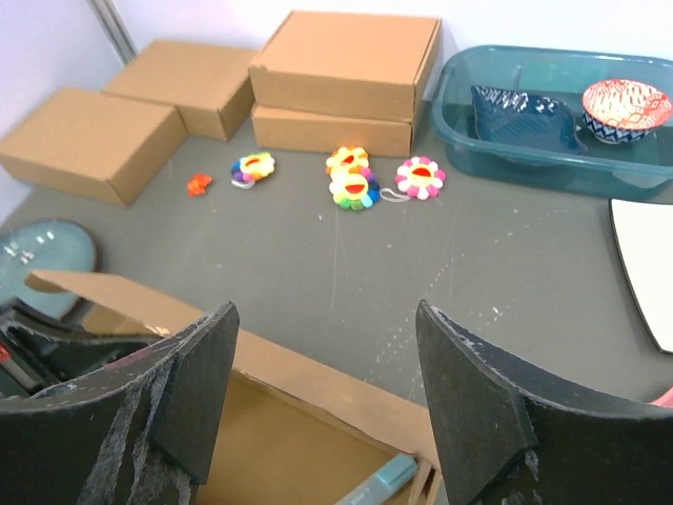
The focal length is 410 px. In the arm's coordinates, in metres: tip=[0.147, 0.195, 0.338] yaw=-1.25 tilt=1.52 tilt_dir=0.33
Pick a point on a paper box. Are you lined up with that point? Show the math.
Paper box: at (307, 430)
Spot straight below the gripper: (365, 469)
Error right in the picture ≈ -0.059 m
Error up in the picture ≈ 0.038 m
Picture right, in the arm's axes = (cos(yaw), sin(yaw)) = (cos(-1.25), sin(-1.25)) = (0.315, -0.949)
Picture up, in the arm's axes = (-sin(yaw), cos(yaw)) = (0.949, 0.315)
Move = error right × picture right + error up × picture up = -0.059 × (0.315, -0.949) + 0.038 × (0.949, 0.315) = (0.017, 0.068) m
Goal = tip + move = (0.147, 0.195) + (0.017, 0.068) = (0.164, 0.263) m
Length of the move = √(0.017² + 0.068²) = 0.070 m
Lined up (within 0.02 m)? 0.070 ≥ 0.02, so no
